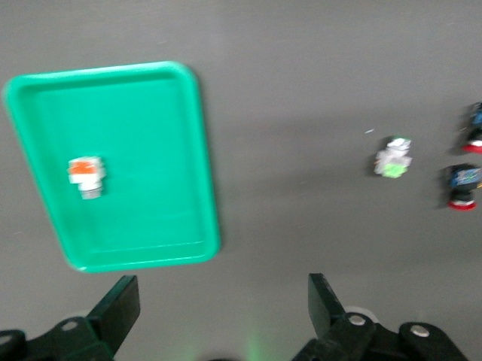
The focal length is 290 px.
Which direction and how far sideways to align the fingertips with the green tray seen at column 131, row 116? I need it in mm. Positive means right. -160
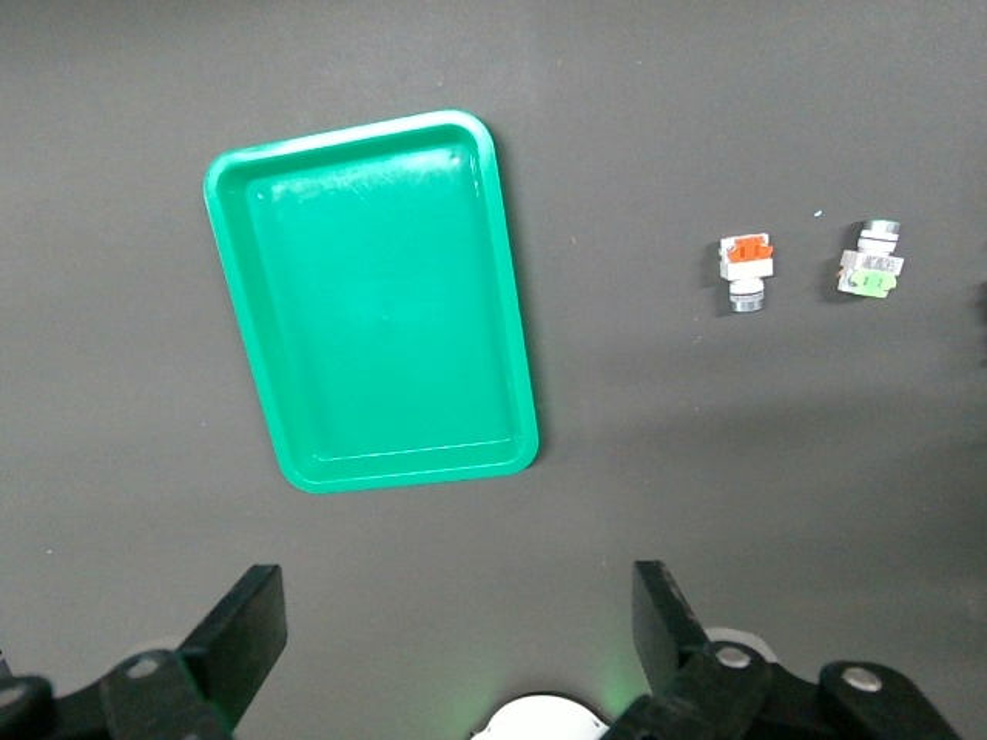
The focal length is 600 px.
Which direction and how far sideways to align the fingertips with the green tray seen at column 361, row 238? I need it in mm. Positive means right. -116
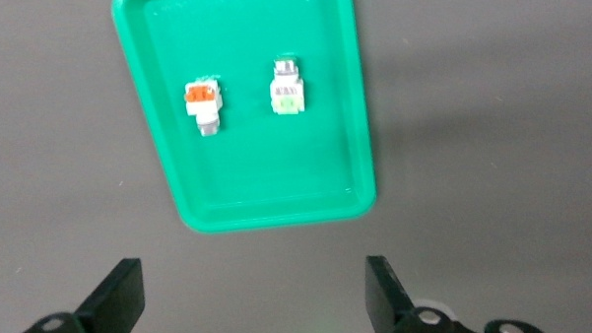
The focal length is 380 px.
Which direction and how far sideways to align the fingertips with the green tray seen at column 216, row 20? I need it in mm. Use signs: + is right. -64
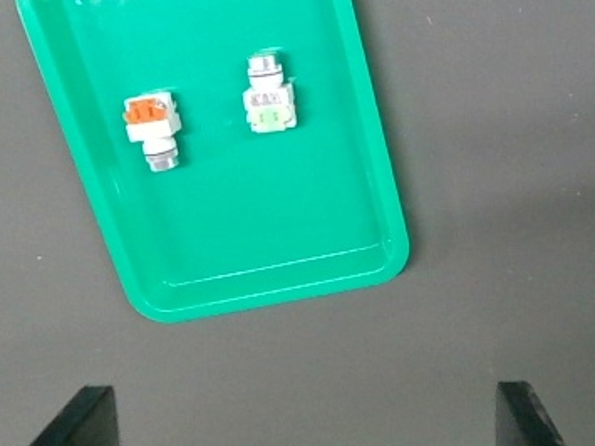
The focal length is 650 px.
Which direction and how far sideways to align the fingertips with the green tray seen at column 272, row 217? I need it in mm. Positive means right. -61
